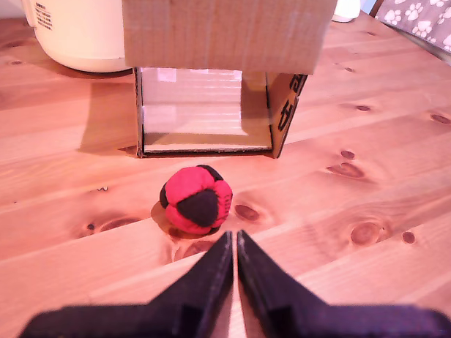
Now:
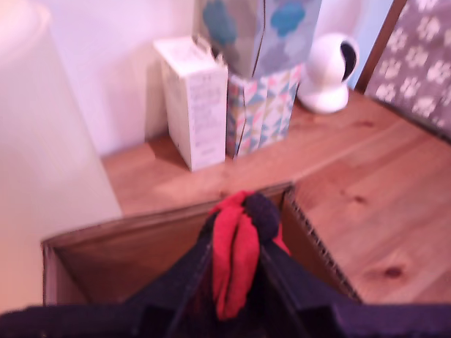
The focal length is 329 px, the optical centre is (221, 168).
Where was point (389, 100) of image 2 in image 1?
[395, 23]
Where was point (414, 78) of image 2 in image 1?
[419, 3]
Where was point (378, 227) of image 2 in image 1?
[359, 85]
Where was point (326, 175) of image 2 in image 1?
[327, 52]
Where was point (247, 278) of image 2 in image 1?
moved
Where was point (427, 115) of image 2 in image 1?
[424, 36]
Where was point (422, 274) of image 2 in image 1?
[385, 112]
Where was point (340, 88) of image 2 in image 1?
out of view
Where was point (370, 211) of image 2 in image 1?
[355, 76]
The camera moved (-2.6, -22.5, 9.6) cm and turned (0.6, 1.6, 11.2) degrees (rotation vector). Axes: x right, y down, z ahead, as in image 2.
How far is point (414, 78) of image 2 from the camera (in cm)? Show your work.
Same point in image 1: (419, 3)
Lens distortion: small
Without the rotation = (419, 3) rotated by (-0.6, -1.6, -11.2) degrees = (371, -24)
Parallax in y = -24 − 78 = -102 px
Pixels from centre = -24 − 168 = -192 px
Depth = (focal length × move down − pixels from centre × move ahead) ÷ parallax = (329 × (-22.5) − (-192) × 9.6) ÷ (-102) = (-7402.5 − (-1843.2)) ÷ (-102) = -5559.3 ÷ (-102) = 54.5 cm
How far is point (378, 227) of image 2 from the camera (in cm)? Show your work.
Same point in image 1: (359, 85)
Lens distortion: small
Without the rotation = (359, 85) rotated by (-0.6, -1.6, -11.2) degrees = (330, 66)
Parallax in y = 66 − 227 = -161 px
Pixels from centre = 66 − 168 = -102 px
Depth = (focal length × move down − pixels from centre × move ahead) ÷ parallax = (329 × (-22.5) − (-102) × 9.6) ÷ (-161) = (-7402.5 − (-979.2)) ÷ (-161) = -6423.3 ÷ (-161) = 39.9 cm
